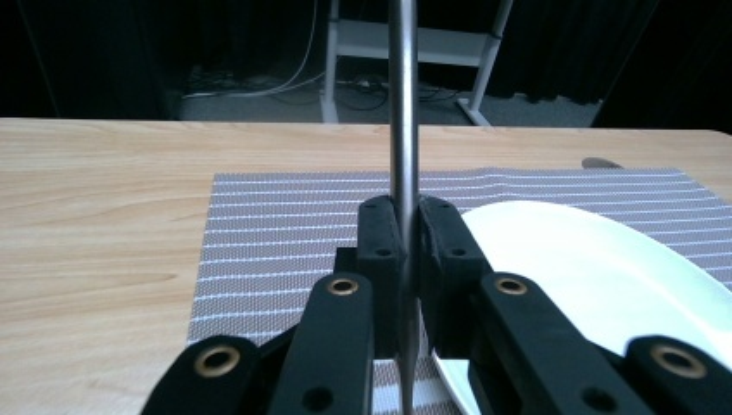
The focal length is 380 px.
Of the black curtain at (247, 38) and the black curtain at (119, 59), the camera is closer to the black curtain at (119, 59).
